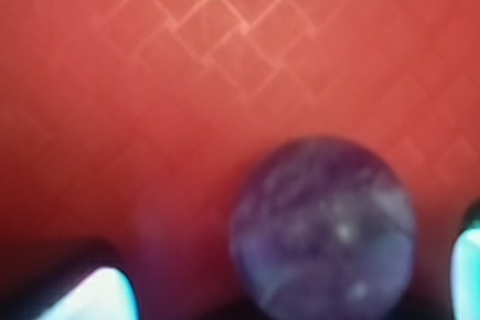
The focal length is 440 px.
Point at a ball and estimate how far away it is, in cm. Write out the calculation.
Position in the image: (321, 226)
Edge pixels: (240, 195), (410, 280)
Apparent size = sqrt((410 - 240)**2 + (280 - 195)**2) = 190 px
Actual size ~ 2.4 cm
Depth = focal length * actual size / apparent size = 440 * 2.4 / 190 = 5.6 cm
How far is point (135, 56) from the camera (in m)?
0.068
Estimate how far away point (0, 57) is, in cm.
6.3
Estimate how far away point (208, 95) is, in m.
0.070
